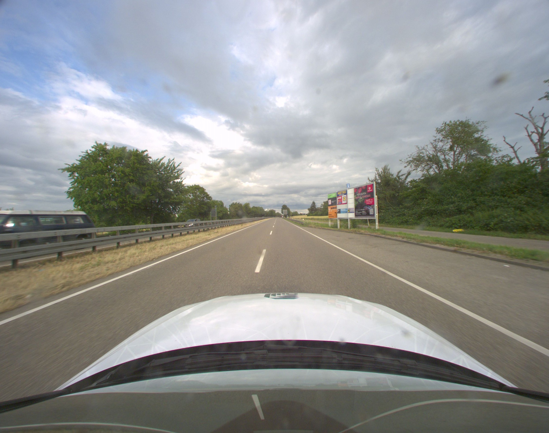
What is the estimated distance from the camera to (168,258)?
25.5ft

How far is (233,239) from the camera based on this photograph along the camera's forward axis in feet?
45.3

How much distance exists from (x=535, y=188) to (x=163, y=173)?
4200 centimetres

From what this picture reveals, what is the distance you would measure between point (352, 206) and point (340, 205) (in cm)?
215

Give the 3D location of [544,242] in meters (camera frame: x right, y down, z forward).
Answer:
(10.93, 1.10, 8.44)

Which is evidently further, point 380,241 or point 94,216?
point 94,216

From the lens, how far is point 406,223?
66.7 ft

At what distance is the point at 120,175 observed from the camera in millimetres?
24790

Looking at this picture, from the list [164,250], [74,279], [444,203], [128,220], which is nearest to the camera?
[74,279]

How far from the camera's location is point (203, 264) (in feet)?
21.9

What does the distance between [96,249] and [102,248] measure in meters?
0.49

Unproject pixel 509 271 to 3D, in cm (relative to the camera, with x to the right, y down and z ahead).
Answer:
(571, 138, 506)

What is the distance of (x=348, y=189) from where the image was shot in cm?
1968

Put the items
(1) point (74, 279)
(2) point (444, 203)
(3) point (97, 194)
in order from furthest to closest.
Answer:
(3) point (97, 194)
(2) point (444, 203)
(1) point (74, 279)

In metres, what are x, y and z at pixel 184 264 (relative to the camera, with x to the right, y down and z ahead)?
(-3.11, 1.60, 6.82)

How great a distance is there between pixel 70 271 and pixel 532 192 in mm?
22762

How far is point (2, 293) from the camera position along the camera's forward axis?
13.2 ft

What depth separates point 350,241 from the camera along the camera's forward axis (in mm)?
12024

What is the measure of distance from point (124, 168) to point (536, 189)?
36.1m

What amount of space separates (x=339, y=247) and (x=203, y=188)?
48.0 metres

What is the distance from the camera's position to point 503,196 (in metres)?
14.1

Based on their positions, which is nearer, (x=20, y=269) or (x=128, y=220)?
(x=20, y=269)
